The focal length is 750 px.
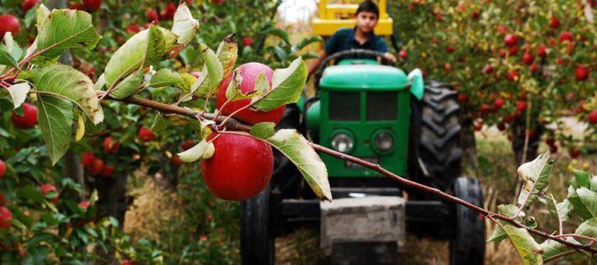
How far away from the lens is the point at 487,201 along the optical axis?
6.37 m

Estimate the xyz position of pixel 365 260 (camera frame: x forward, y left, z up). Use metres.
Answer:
(3.56, -0.32, -0.61)

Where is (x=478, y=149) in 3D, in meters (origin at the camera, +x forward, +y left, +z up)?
(9.94, -2.38, -0.23)

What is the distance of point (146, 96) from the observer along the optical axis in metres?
3.14

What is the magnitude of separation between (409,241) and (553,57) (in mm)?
1758

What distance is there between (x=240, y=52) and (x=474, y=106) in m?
4.48

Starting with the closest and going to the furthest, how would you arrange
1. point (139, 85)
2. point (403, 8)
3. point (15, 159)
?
point (139, 85), point (15, 159), point (403, 8)

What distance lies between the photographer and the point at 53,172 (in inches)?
107

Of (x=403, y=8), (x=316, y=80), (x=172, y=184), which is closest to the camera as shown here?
(x=316, y=80)

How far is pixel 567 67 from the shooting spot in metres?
5.38

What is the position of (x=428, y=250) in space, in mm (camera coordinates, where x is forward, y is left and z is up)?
(5375, -931, -845)

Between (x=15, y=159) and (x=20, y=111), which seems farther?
(x=15, y=159)

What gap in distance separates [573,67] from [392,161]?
2100 millimetres

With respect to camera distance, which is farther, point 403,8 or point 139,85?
point 403,8

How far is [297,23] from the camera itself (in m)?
12.5

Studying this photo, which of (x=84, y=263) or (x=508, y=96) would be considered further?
(x=508, y=96)

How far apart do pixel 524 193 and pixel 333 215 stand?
265 centimetres

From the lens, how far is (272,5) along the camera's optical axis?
4.41m

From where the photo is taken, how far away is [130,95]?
0.73 m

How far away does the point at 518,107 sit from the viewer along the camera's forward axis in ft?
19.6

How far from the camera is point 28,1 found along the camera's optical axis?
253cm

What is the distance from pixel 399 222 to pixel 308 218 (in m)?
0.64

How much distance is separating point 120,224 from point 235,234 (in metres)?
1.10
